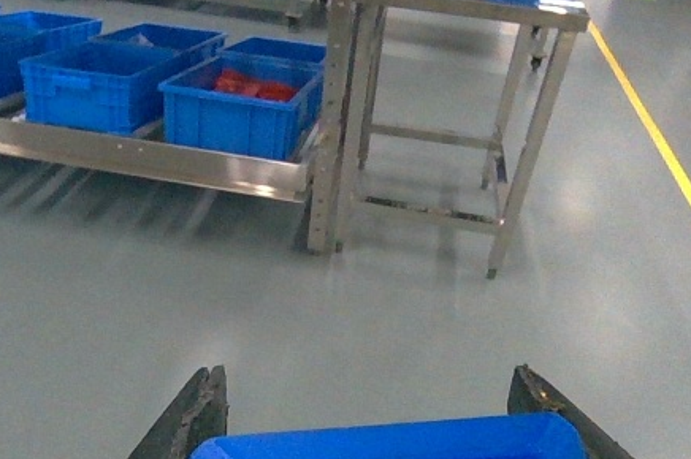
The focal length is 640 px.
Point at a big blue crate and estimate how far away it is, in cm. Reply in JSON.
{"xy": [206, 119], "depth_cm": 161.6}
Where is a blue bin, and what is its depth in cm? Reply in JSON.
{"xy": [62, 32], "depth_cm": 214.7}
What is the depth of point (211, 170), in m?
1.648
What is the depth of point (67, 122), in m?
1.709
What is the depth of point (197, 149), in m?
1.629
